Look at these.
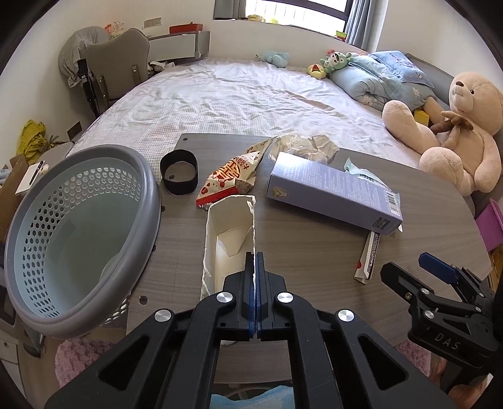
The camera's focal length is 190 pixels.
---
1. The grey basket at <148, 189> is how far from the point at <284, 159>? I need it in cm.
14.2
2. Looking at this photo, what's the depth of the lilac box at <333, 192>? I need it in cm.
17.0
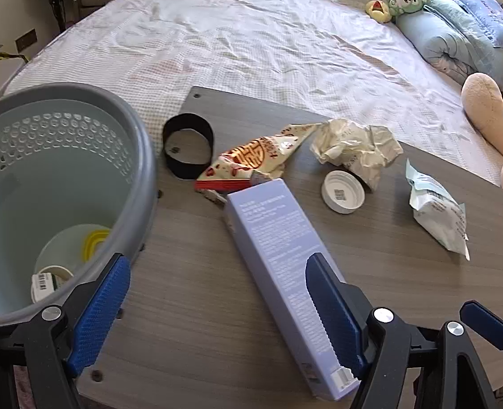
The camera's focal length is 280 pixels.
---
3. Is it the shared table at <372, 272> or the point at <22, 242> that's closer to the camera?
shared table at <372, 272>
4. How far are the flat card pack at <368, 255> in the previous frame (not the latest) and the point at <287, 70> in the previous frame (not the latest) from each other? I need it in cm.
146.5
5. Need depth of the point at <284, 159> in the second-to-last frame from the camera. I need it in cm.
19.0
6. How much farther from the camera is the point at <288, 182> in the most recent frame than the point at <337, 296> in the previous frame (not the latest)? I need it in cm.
8.2
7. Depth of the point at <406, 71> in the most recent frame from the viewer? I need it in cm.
73.7
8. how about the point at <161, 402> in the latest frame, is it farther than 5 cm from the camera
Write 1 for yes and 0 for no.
1
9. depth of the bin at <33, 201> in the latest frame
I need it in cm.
30.5
